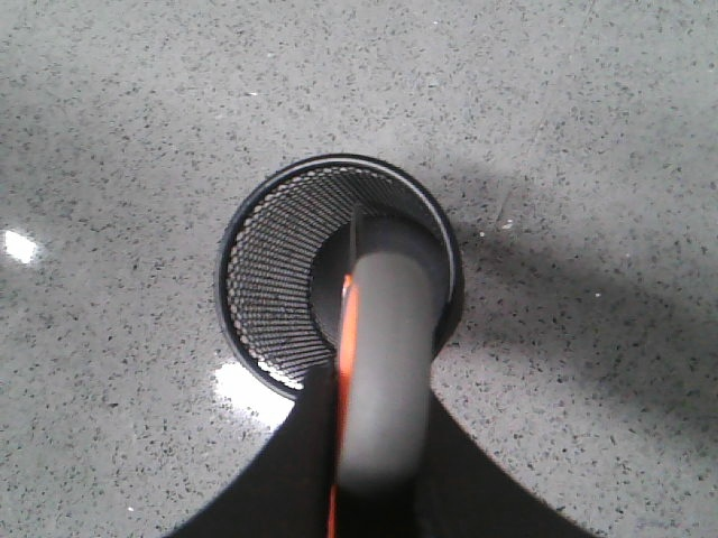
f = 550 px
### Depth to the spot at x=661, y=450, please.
25.0 centimetres.

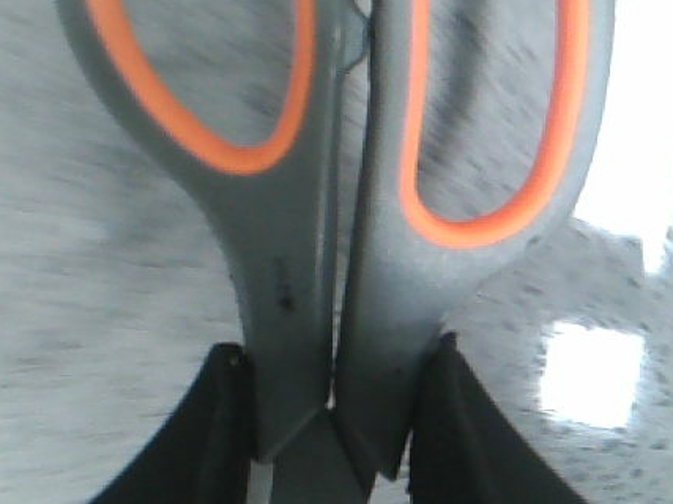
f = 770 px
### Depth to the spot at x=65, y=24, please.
10.3 centimetres.

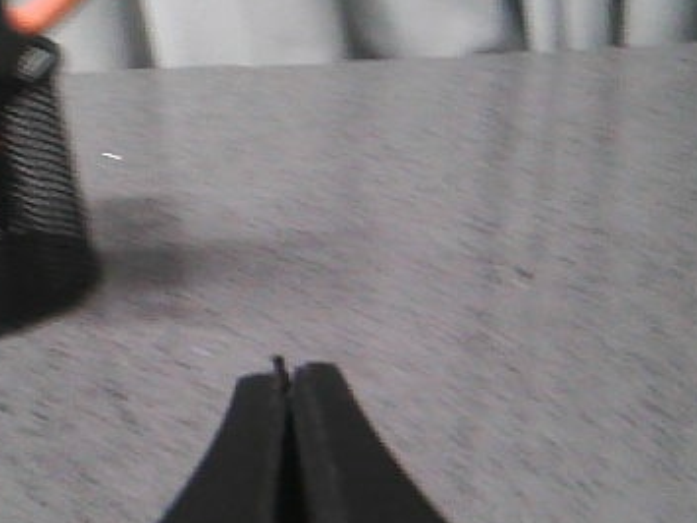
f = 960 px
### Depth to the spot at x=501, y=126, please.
49.2 centimetres.

